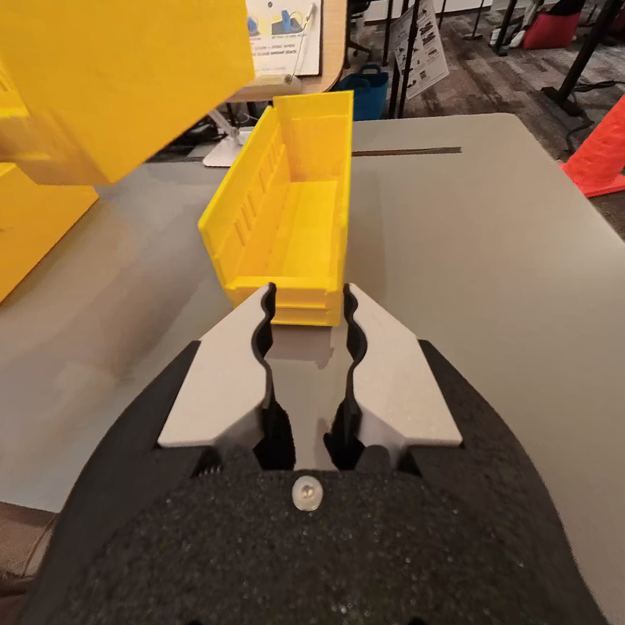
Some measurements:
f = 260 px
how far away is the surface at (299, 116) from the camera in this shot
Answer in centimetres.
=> 36.1 cm
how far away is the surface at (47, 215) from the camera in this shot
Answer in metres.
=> 0.398 m
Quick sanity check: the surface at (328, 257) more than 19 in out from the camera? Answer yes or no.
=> no
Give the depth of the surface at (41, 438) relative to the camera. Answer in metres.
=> 0.234 m
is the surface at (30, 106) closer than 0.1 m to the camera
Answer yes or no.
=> no
